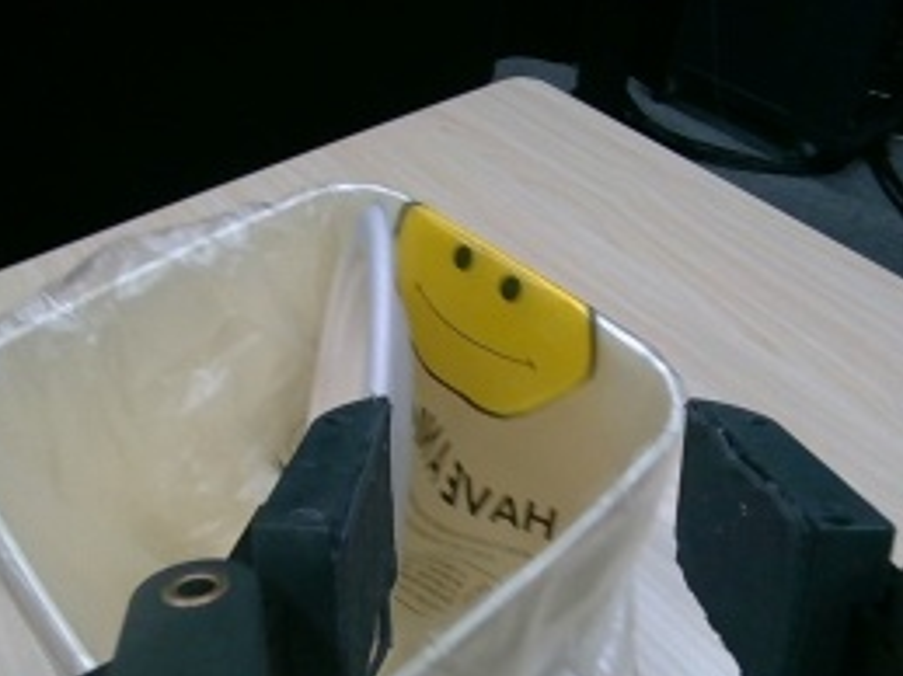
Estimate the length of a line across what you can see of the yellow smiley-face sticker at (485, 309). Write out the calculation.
True size ≈ 4.8 cm
Edges: (442, 381), (515, 262)
Size in the image = sqrt((515 - 442)^2 + (381 - 262)^2) = 140 px
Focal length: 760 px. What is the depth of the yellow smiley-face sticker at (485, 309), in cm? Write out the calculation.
Depth = focal length * true size / size in the image = 760 * 4.8 / 140 = 26.1 cm
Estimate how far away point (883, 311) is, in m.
0.440
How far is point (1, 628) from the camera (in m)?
0.310
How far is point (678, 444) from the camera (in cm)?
19.3
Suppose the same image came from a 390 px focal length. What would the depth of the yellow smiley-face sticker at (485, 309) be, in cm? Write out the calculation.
Depth = focal length * true size / size in the image = 390 * 4.8 / 140 = 13.4 cm
